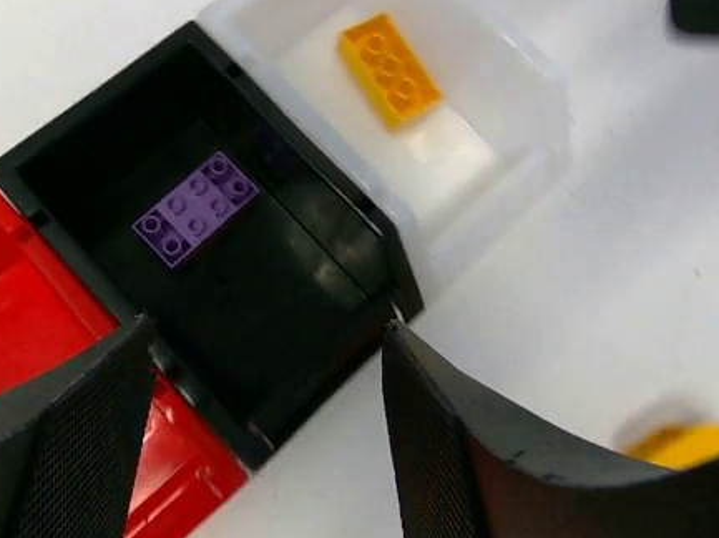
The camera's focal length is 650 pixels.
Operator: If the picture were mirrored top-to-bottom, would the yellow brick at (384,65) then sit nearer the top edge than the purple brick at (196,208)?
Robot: no
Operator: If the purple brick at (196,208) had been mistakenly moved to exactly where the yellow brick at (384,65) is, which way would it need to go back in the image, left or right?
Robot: left
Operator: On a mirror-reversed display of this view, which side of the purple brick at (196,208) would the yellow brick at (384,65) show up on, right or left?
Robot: left
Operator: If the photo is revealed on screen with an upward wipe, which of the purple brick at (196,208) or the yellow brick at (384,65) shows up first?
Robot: the purple brick
